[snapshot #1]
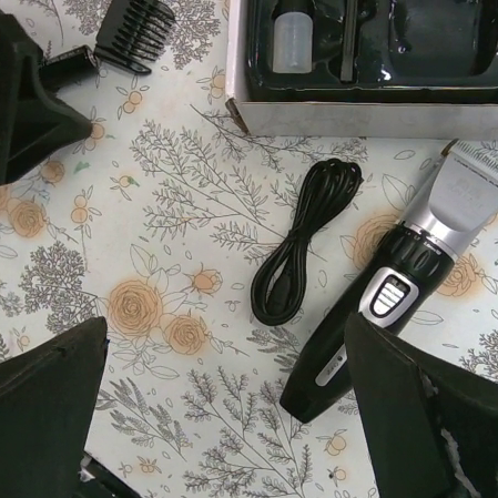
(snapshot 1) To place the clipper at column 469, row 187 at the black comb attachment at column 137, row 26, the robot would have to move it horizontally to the left in the image.
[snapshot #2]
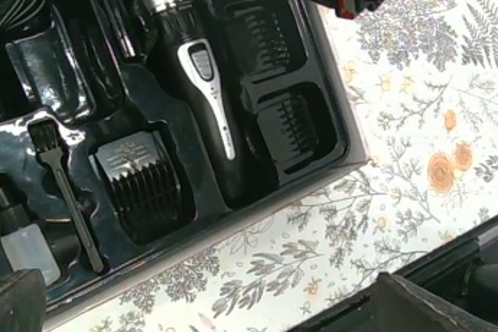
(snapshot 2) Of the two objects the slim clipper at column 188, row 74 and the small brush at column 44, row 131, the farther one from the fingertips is the slim clipper.
